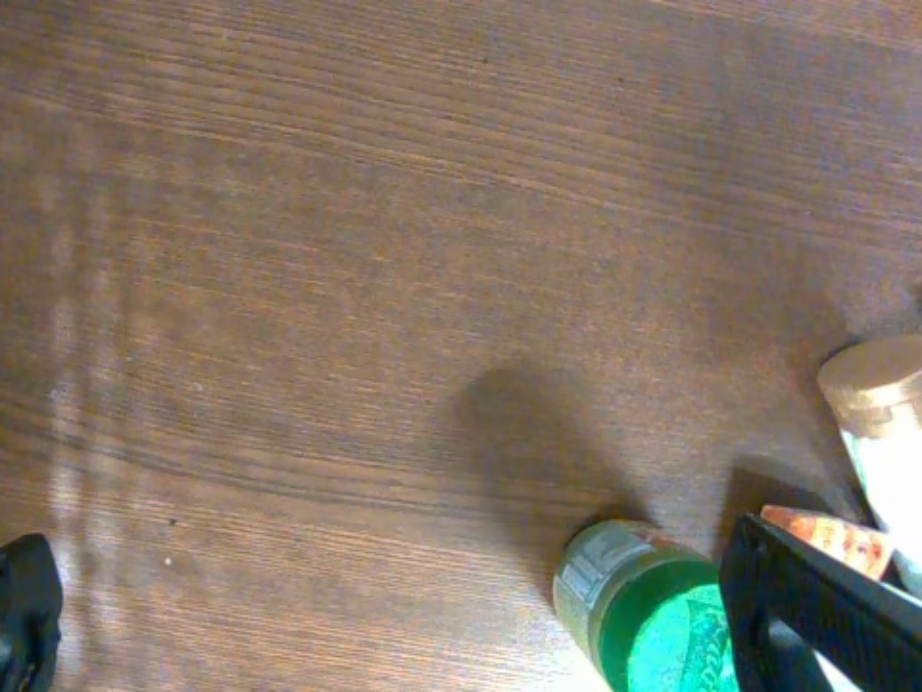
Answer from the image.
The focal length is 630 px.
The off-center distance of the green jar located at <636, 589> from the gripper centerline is 3.9 inches right.
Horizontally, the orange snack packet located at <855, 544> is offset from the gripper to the right.
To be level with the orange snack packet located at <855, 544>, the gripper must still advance 5.7 inches.
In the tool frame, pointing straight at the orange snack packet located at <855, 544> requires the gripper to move down.
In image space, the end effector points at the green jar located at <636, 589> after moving down.
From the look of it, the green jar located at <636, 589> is 9.3 inches from the camera.
